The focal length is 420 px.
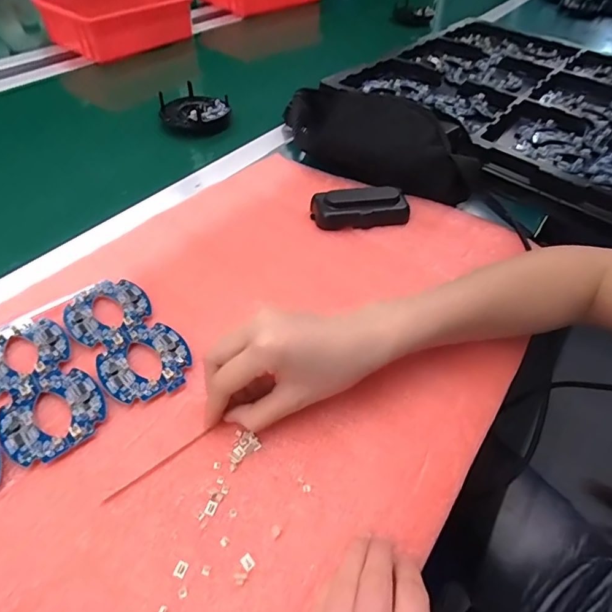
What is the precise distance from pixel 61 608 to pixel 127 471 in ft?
0.249

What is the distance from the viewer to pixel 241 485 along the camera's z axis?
285mm

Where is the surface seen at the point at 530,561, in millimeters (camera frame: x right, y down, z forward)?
(237, 270, 449)

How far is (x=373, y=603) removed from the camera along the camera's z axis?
8.26 inches

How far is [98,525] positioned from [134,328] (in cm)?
14.9

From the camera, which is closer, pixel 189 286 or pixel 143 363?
pixel 143 363

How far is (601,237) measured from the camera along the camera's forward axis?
493mm

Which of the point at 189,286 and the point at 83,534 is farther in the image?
the point at 189,286

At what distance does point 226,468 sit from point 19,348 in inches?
7.79

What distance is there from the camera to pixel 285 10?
1.071 meters

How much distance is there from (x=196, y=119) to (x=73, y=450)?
47.5 cm

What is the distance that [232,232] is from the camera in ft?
1.436

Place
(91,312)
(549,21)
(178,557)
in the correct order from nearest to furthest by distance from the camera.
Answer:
(178,557) < (91,312) < (549,21)

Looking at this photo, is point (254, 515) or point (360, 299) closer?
point (254, 515)

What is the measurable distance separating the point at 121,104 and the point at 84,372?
874 millimetres

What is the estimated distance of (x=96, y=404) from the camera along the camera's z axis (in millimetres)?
311

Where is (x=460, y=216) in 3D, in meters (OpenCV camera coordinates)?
(0.179, -0.104, 0.486)

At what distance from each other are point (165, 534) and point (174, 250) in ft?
0.830

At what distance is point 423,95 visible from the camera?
2.291 ft

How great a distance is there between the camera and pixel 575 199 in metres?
0.504

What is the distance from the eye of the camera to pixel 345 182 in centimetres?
51.9

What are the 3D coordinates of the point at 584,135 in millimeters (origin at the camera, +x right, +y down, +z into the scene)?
(415, -254, 620)

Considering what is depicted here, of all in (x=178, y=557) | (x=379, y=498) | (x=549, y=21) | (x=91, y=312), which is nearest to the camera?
(x=178, y=557)
